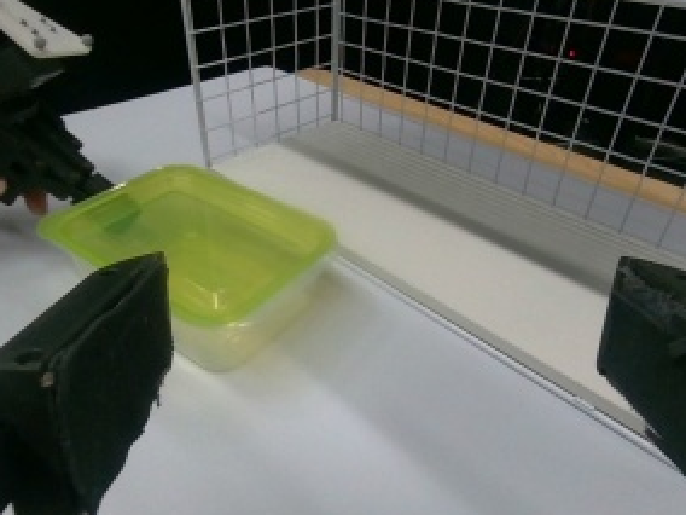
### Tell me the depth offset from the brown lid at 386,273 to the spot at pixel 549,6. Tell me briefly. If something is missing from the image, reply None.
None

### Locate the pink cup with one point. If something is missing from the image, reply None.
None

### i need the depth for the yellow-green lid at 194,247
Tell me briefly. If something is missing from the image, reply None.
Roughly 334 millimetres from the viewpoint.

